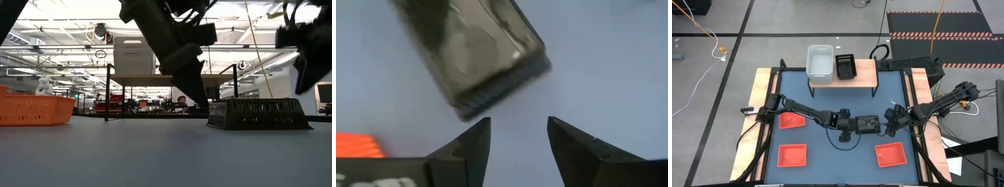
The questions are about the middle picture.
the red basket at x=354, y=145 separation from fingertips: 16 centimeters.
